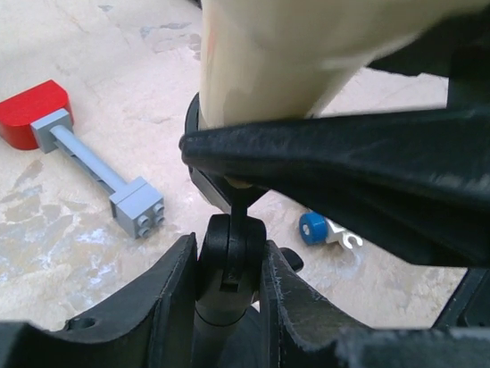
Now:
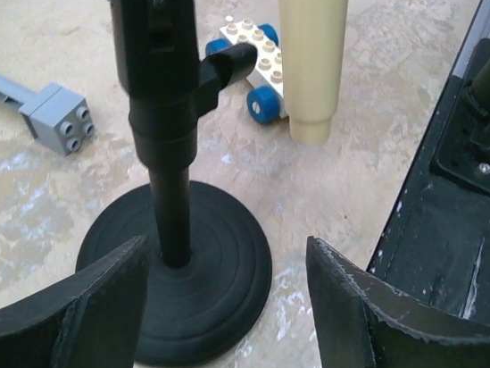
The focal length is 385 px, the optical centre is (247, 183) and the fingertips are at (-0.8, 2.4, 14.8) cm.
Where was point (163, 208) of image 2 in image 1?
[202, 346]
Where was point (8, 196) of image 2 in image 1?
[82, 267]
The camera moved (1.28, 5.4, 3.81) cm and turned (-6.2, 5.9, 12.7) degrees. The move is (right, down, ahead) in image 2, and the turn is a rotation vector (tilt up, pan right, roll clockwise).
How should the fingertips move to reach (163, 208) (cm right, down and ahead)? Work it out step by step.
In image 1: (202, 346)
Lens distortion: small
With the camera's turn undone = (202, 346) rotated by (6.2, -5.9, -12.7) degrees = (196, 311)
Parallax in y = 311 − 208 = 103 px
Pixels from centre = 311 − 183 = 128 px
Depth = (focal length × move down − pixels from centre × move ahead) / parallax = (385 × 5.4 − 128 × 3.81) / 103 = (2079 − 487.68) / 103 = 1591.32 / 103 = 15.4 cm
Right of the camera = (x − centre x) × depth / focal length = (163 − 247) × 15.4 / 385 = -3.4 cm
Down from the camera = (y − centre y) × depth / focal length = (208 − 183) × 15.4 / 385 = 1.0 cm
Offset = (right, down, depth) − fingertips = (-3.4, 1.0, 15.4) − (-0.8, 2.4, 14.8) = (-2.6, -1.4, 0.6) cm
If I closed now, would that point be between the fingertips? maybe
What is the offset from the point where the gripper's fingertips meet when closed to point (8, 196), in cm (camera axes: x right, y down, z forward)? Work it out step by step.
In image 1: (82, 267)
Lens distortion: small
With the camera's turn undone = (82, 267) rotated by (6.2, -5.9, -12.7) degrees = (57, 267)
Parallax in y = 267 − 196 = 71 px
Pixels from centre = 267 − 183 = 84 px
Depth = (focal length × move down − pixels from centre × move ahead) / parallax = (385 × 5.4 − 84 × 3.81) / 71 = (2079 − 320.04) / 71 = 1758.96 / 71 = 24.8 cm
Right of the camera ≈ -15.6 cm
Down from the camera ≈ 0.9 cm
Offset = (right, down, depth) − fingertips = (-15.6, 0.9, 24.8) − (-0.8, 2.4, 14.8) = (-14.8, -1.5, 10.0) cm
If I closed now, would that point be between the fingertips? no
